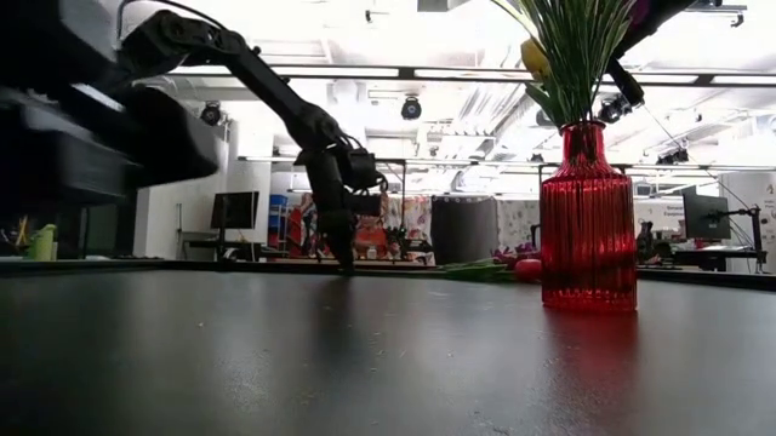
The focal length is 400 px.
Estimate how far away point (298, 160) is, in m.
0.662
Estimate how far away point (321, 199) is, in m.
0.664
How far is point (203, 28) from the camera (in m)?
0.528
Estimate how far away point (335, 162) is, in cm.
68.3
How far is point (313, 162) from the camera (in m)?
0.669
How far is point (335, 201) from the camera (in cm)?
66.2
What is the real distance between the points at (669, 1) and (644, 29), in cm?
3.6
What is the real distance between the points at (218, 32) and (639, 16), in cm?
55.2
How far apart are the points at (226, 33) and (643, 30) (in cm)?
55.7
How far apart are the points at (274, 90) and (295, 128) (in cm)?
7.1
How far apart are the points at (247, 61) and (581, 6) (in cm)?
46.4
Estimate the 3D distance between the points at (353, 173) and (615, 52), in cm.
42.8
